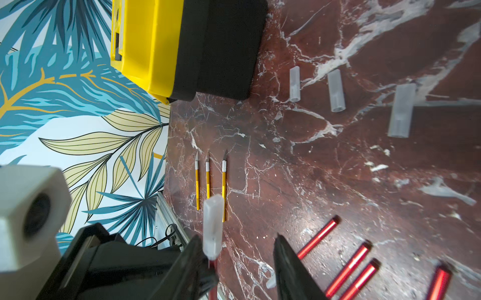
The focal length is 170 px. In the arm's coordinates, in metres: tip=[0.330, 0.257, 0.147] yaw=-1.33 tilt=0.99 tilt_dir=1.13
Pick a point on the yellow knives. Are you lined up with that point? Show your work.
Yellow knives: at (208, 182)
Going straight down, the gripper lands at: (334, 206)
Offset right in the picture ≈ -0.263 m
Offset up in the picture ≈ 0.005 m
Picture right, in the arm's axes = (cos(yaw), sin(yaw)) = (cos(-1.33), sin(-1.33)) = (0.238, -0.971)
Picture up, in the arm's axes = (-sin(yaw), cos(yaw)) = (0.971, 0.238)
Move = offset right · picture right + offset up · picture up = -0.263 · (0.238, -0.971) + 0.005 · (0.971, 0.238) = (-0.058, 0.257) m
New position = tip + move = (0.330, 0.257) + (-0.058, 0.257) = (0.272, 0.514) m
Distance to move = √((-0.058)² + 0.257²) = 0.263 m
Lined up (within 0.02 m)? 0.263 ≥ 0.02, so no
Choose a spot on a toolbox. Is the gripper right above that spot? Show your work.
Toolbox: at (156, 52)
Going straight down, the gripper lands at: (334, 206)
Offset right in the picture ≈ -0.107 m
Offset up in the picture ≈ 0.151 m
Picture right, in the arm's axes = (cos(yaw), sin(yaw)) = (cos(-1.33), sin(-1.33)) = (0.238, -0.971)
Picture up, in the arm's axes = (-sin(yaw), cos(yaw)) = (0.971, 0.238)
Move = offset right · picture right + offset up · picture up = -0.107 · (0.238, -0.971) + 0.151 · (0.971, 0.238) = (0.121, 0.140) m
New position = tip + move = (0.330, 0.257) + (0.121, 0.140) = (0.451, 0.397) m
Distance to move = √(0.121² + 0.140²) = 0.185 m
Lined up (within 0.02 m)? 0.185 ≥ 0.02, so no
